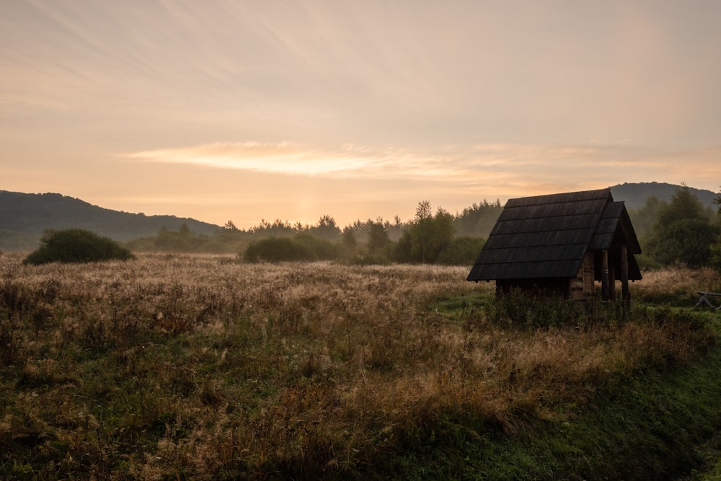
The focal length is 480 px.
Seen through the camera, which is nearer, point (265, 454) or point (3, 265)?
point (265, 454)

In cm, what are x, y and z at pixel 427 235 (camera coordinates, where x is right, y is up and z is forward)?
(834, 62, 5981)

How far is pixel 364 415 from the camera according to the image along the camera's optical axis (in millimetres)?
6848

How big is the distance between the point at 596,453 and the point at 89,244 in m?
36.9

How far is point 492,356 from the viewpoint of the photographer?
9.70 meters

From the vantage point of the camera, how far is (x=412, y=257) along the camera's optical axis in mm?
61625

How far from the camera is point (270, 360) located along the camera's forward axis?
31.3ft

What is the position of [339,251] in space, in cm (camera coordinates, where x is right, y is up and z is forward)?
(-326, -166, 7400)

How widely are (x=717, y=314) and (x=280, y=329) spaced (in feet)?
52.2

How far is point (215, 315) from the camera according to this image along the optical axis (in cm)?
1296

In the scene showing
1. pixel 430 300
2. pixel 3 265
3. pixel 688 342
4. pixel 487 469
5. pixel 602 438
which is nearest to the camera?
pixel 487 469

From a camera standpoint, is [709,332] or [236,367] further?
[709,332]

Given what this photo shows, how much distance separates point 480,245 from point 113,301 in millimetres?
50759

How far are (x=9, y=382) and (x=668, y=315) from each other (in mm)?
16613

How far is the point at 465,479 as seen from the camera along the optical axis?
6.40 meters

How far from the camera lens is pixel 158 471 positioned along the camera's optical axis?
5457 mm

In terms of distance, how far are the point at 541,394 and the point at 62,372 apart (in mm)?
8284

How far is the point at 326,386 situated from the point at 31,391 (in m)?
4.64

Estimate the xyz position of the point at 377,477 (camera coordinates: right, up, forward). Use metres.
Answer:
(0.21, -2.95, 6.01)

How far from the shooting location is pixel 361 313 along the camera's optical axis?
1450 centimetres

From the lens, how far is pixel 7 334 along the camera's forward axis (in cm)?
945

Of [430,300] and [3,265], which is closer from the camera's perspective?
[430,300]

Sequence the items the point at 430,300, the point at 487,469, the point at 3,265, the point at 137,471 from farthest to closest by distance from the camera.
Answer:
1. the point at 3,265
2. the point at 430,300
3. the point at 487,469
4. the point at 137,471
